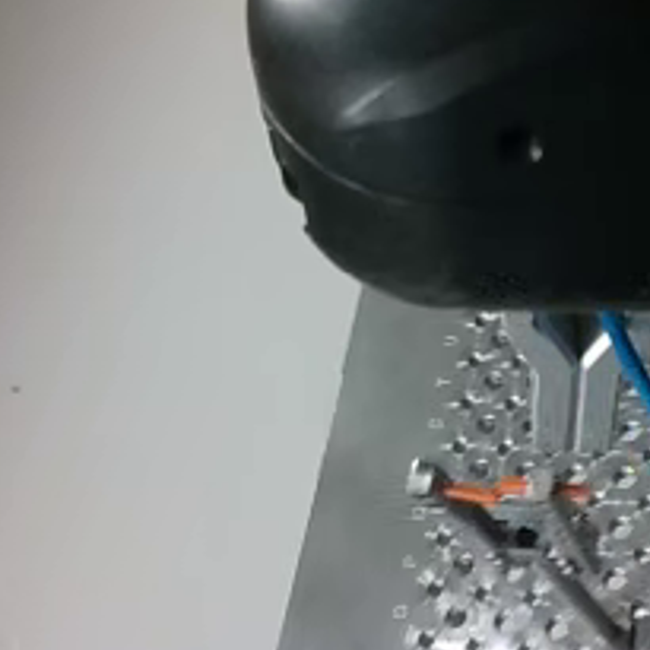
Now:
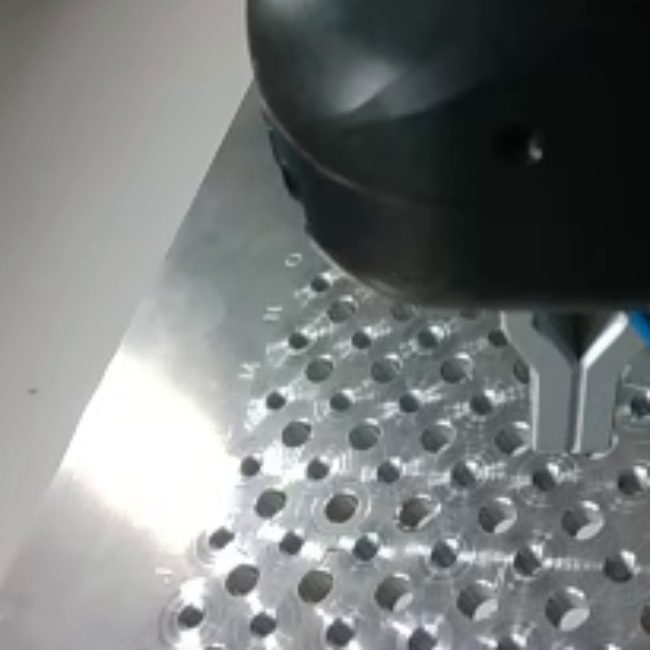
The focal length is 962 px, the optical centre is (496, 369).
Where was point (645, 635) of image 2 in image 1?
out of view
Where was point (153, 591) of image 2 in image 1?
out of view
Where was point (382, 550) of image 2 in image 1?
out of view
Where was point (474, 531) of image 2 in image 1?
out of view
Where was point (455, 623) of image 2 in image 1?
out of view
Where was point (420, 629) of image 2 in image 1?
out of view
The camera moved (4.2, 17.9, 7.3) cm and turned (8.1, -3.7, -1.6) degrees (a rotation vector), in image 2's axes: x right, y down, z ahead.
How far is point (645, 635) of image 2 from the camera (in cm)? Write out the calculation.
In image 1: out of view, so can't triangulate
Depth: about 19.2 cm
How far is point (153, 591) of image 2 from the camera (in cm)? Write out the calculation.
In image 1: out of view, so can't triangulate
Depth: about 23.5 cm
